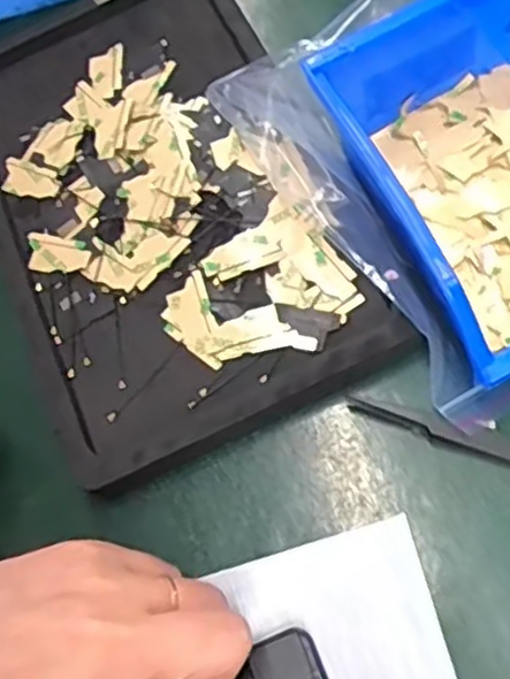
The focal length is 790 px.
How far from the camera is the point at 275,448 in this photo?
0.33 meters

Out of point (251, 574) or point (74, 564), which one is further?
point (251, 574)

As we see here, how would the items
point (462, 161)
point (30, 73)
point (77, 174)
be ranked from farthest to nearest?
1. point (30, 73)
2. point (77, 174)
3. point (462, 161)

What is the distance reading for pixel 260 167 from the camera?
0.36 meters

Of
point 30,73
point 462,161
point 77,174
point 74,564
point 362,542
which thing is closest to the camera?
point 74,564

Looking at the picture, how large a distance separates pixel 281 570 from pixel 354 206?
15.3 centimetres

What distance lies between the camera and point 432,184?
33.9cm

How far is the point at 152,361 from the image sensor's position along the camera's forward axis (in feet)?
1.14

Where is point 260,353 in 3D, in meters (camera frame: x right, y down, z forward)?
(0.002, 0.006, 0.336)

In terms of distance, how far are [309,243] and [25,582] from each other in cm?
17.9

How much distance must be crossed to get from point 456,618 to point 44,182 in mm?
274

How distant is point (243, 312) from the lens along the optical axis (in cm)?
34.4

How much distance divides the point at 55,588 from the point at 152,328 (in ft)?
0.42

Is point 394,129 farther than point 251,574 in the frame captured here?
Yes

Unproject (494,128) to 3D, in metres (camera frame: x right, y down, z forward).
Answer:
(0.102, -0.091, 0.335)

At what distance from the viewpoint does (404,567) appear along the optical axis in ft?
0.97

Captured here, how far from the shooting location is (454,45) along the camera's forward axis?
1.106 feet

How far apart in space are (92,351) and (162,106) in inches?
5.30

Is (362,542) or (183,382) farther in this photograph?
(183,382)

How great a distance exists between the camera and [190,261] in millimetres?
356

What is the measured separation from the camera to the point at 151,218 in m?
0.36

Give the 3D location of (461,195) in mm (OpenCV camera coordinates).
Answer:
(87, -62, 334)

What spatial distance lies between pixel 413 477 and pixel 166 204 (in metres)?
0.16
